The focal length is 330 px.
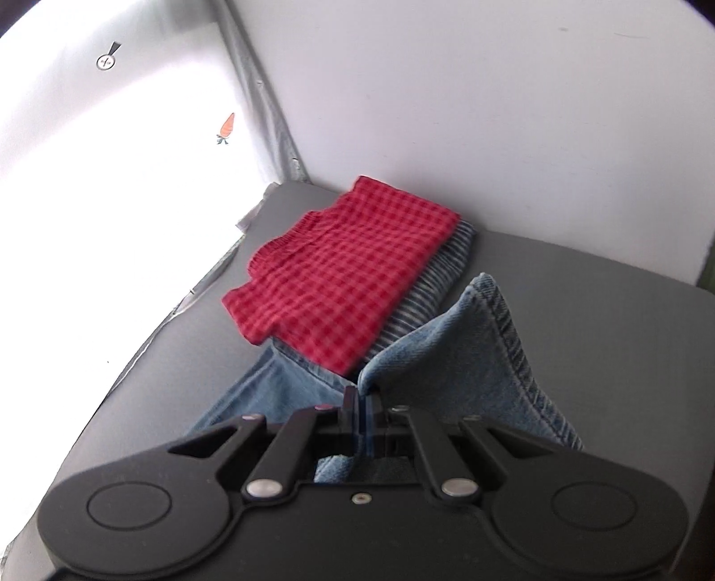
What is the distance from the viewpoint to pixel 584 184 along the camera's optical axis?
0.309 meters

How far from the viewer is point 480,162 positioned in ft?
1.254

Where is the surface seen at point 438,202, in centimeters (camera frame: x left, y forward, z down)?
(-10.8, 47.7, -16.1)

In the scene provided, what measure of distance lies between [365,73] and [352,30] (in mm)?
68

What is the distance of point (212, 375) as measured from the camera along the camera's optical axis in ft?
1.316

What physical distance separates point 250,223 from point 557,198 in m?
0.525

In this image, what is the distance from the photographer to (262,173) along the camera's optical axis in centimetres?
59.6

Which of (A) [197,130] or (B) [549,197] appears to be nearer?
(B) [549,197]

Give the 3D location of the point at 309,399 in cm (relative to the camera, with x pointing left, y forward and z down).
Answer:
(6.0, 33.5, 9.4)

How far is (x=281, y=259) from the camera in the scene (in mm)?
389

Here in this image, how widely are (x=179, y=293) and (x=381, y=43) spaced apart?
496 millimetres

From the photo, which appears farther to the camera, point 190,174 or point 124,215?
point 190,174

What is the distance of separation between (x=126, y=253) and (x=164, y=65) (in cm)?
30.3

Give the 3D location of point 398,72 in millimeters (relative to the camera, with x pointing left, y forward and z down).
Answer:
(-41, 343, -300)

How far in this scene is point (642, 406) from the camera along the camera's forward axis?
0.220 m

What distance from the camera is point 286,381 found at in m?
0.360

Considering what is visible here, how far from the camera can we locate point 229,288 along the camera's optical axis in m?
0.526

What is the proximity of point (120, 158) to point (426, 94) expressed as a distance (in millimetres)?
428

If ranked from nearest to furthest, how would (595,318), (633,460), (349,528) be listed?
(349,528), (633,460), (595,318)

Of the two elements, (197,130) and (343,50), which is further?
(197,130)

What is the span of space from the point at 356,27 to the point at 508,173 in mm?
277

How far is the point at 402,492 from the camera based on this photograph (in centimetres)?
5.4

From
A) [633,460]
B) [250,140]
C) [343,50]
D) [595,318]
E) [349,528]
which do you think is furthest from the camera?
[250,140]
